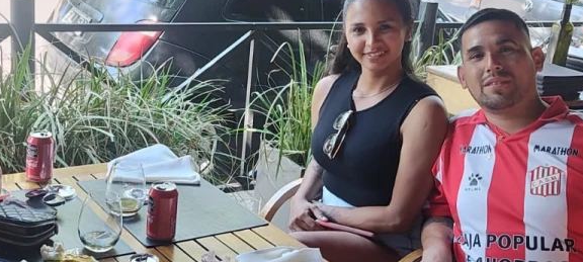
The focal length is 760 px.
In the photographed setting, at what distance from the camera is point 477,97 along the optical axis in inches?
84.3

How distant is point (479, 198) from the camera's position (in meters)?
2.09

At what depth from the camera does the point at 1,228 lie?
1.87 metres

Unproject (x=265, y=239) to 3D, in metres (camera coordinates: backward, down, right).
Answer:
(-2.07, 0.29, -0.07)

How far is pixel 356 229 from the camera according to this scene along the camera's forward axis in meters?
2.44

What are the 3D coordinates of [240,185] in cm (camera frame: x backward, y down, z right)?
(-402, 29, -27)

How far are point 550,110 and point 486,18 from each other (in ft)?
1.04

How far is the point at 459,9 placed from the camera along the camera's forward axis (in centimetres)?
973

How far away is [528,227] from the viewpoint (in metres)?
2.00

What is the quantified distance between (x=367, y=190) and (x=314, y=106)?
45 cm

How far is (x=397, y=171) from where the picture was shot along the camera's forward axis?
237 centimetres

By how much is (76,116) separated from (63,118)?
6 cm

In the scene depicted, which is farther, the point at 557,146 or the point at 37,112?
the point at 37,112

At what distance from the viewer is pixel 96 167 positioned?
2492 millimetres

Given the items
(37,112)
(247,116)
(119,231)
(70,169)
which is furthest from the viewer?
(247,116)

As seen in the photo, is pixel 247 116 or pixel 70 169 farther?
pixel 247 116

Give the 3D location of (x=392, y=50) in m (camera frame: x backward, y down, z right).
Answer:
(-2.45, -0.26, 0.32)

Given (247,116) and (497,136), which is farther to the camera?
(247,116)

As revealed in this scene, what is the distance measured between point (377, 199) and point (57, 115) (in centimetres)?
160

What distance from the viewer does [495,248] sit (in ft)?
6.69

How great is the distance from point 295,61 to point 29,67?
1.51 metres

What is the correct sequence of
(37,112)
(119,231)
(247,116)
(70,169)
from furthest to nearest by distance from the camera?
(247,116), (37,112), (70,169), (119,231)

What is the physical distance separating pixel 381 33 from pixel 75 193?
3.52ft
